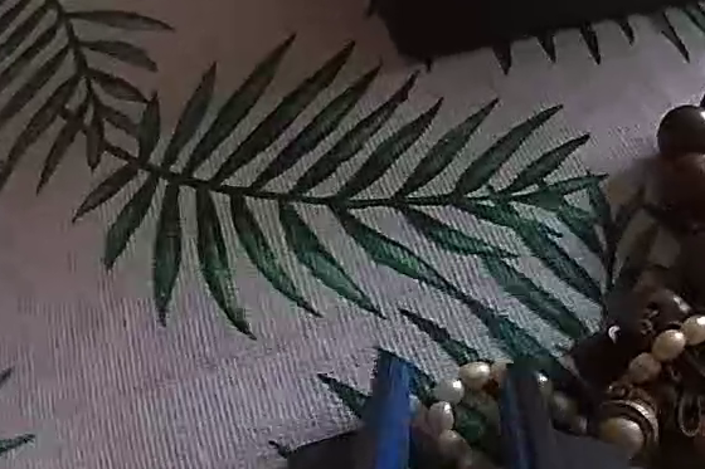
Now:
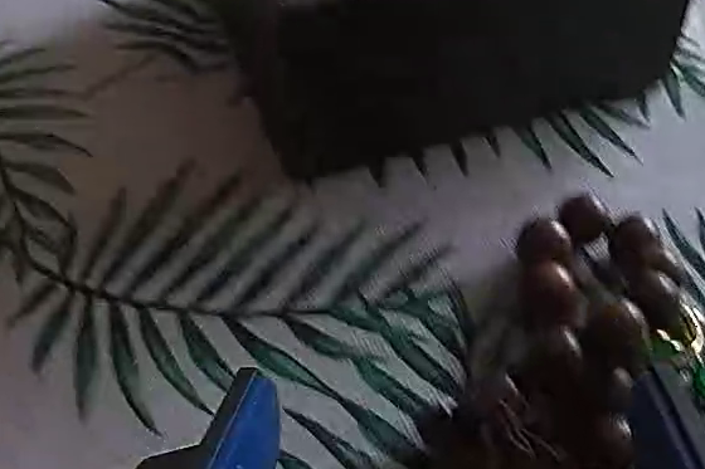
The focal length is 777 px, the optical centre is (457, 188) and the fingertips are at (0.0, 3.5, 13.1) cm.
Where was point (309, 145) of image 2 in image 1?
[425, 22]
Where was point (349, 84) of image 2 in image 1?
out of view
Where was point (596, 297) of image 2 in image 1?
out of view
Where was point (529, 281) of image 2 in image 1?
[676, 173]
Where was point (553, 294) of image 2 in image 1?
[704, 188]
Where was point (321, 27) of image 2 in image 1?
out of view
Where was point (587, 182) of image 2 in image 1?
out of view
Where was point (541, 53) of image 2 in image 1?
out of view
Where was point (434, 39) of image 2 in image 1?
out of view
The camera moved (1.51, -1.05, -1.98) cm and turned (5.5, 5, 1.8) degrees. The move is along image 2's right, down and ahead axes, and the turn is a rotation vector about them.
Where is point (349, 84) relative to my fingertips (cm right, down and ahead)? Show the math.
In image 1: out of view, so can't triangulate
Estimated depth ≈ 18.5 cm
Right of the camera = (x - centre x) * depth / focal length = (349 - 457) * 18.5 / 777 = -2.6 cm
Down from the camera = (y - centre y) * depth / focal length = (84 - 188) * 18.5 / 777 = -2.5 cm
Offset = (right, down, depth) - fingertips = (-2.6, -2.5, 18.5) - (0.0, 3.5, 13.1) = (-2.6, -6.0, 5.4) cm
Would the fingertips close on that exact spot? no
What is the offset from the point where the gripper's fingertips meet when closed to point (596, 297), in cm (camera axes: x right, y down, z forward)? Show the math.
In image 1: out of view, so can't triangulate
Estimated depth ≈ 16.6 cm
Right of the camera = (x - centre x) * depth / focal length = (596 - 457) * 16.6 / 777 = 3.0 cm
Down from the camera = (y - centre y) * depth / focal length = (297 - 188) * 16.6 / 777 = 2.3 cm
Offset = (right, down, depth) - fingertips = (3.0, 2.3, 16.6) - (0.0, 3.5, 13.1) = (3.0, -1.2, 3.5) cm
Would the fingertips close on that exact spot? no
